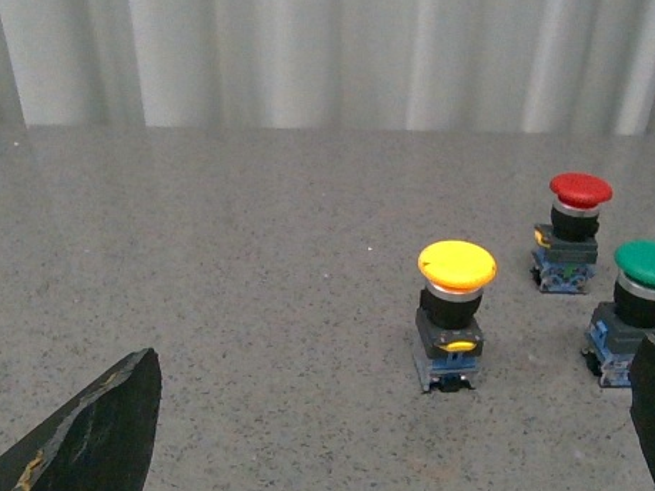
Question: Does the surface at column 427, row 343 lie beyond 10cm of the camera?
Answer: Yes

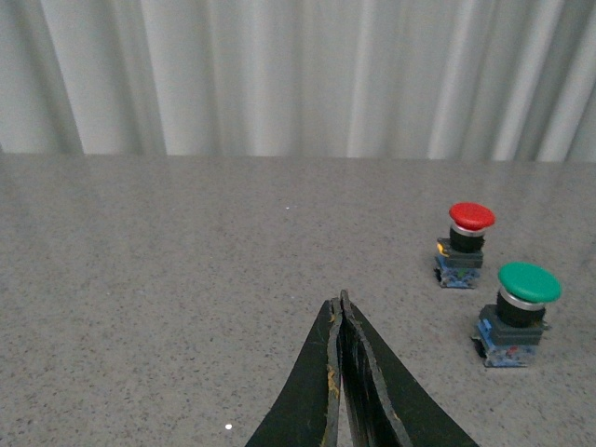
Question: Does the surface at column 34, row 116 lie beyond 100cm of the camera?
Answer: No

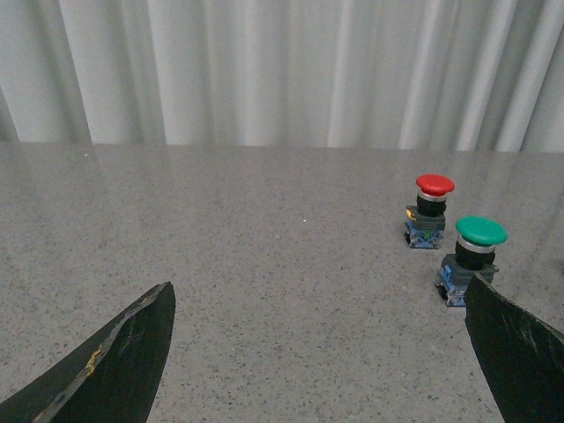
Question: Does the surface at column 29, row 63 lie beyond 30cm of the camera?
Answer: Yes

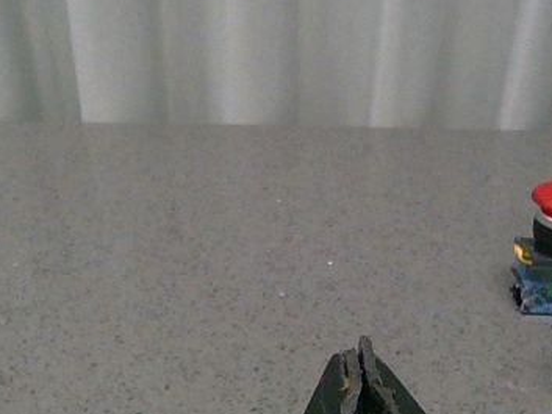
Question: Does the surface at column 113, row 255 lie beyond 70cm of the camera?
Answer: No

